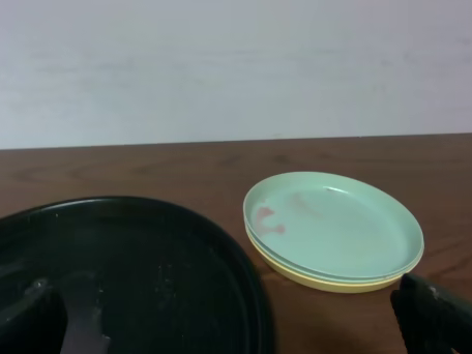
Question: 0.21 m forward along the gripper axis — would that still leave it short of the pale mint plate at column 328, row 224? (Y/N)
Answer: Y

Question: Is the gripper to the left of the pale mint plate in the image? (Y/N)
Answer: Y

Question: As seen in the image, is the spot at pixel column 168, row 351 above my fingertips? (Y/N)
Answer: N

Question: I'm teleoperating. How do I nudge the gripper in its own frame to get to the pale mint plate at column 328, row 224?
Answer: 0.122 m right, 0.129 m down, 0.260 m forward

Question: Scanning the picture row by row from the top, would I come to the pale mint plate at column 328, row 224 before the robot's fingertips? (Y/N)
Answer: Y

